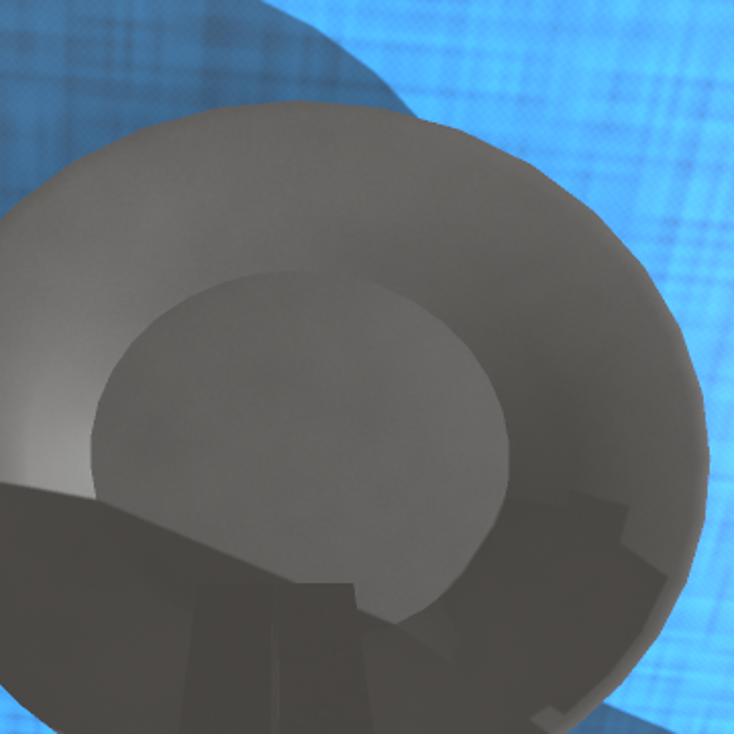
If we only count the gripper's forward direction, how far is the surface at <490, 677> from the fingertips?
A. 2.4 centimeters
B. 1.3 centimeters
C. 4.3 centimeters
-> C
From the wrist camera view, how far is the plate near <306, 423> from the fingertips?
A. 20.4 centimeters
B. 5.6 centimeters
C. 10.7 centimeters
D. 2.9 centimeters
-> B
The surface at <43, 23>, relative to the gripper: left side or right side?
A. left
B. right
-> A
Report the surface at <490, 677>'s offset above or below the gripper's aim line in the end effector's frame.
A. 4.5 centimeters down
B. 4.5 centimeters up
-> A
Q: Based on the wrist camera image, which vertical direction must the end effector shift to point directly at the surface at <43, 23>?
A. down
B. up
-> B
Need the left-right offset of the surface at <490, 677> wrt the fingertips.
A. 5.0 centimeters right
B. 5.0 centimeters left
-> A
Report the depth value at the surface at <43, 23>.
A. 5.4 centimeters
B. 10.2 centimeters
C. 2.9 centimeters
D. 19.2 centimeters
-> D
